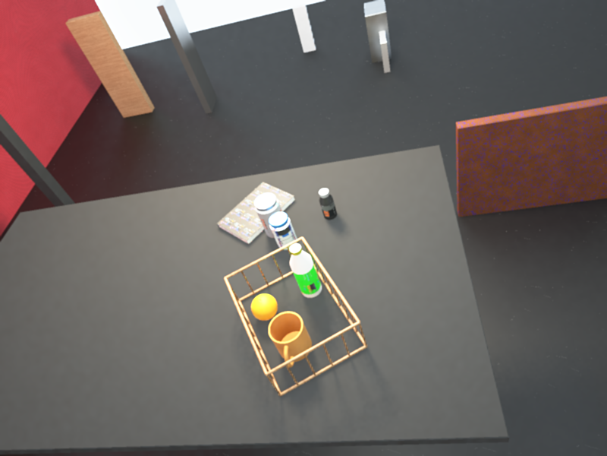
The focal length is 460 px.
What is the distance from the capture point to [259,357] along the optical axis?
42.26 inches

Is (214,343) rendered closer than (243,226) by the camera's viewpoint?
Yes

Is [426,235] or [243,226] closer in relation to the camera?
[426,235]

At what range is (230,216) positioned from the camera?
5.250 ft

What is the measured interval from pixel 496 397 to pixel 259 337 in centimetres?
60.3

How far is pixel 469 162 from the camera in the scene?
229.2 cm

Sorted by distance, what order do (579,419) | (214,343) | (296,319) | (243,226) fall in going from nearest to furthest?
1. (296,319)
2. (214,343)
3. (243,226)
4. (579,419)

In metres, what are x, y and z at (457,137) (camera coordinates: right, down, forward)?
(0.738, -0.430, 2.191)

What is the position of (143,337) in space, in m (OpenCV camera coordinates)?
(-0.475, 0.322, 1.356)

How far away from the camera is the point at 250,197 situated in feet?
5.395

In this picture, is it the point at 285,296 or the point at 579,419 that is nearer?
the point at 285,296

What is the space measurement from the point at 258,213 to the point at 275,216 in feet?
0.202

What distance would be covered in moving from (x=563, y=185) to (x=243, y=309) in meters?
1.891

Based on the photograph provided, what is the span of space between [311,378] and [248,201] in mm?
719

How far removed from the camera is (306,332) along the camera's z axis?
1155 millimetres

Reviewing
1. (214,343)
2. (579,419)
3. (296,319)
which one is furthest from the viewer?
(579,419)

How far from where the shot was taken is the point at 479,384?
1.026 metres

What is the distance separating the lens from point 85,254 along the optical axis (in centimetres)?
168.8

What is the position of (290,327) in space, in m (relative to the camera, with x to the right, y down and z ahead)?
(-0.033, 0.263, 1.218)

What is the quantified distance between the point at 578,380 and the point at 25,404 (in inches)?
77.81

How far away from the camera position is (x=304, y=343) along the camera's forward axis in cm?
115.0

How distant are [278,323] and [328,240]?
0.353 metres

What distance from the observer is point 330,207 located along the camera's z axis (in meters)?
1.457
